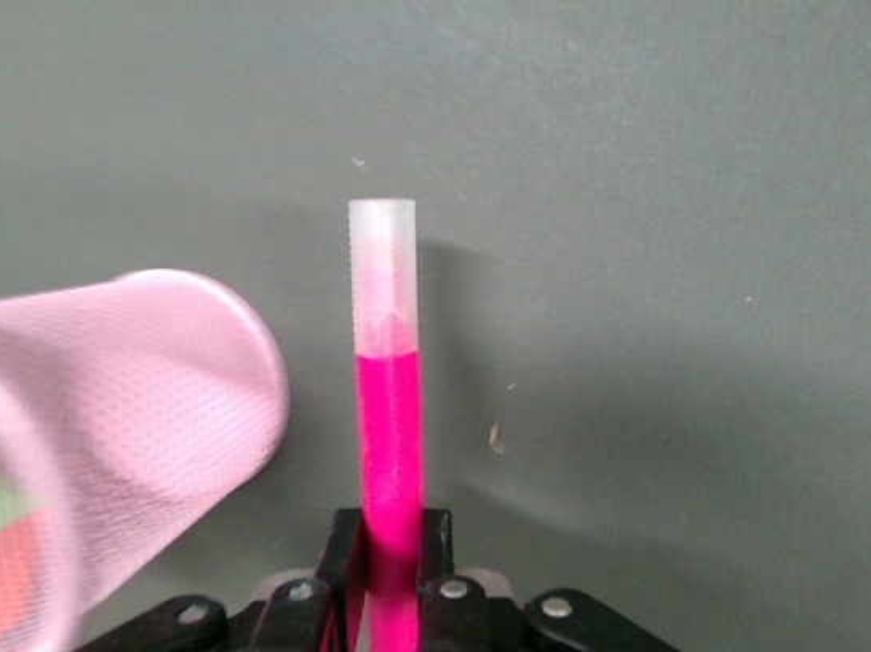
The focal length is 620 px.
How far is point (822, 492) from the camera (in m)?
0.175
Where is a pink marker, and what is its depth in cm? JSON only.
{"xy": [387, 461], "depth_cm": 14.5}
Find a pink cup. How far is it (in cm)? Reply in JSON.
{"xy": [125, 413], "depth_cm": 14.4}
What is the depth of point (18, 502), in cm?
11.3
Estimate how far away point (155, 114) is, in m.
0.195
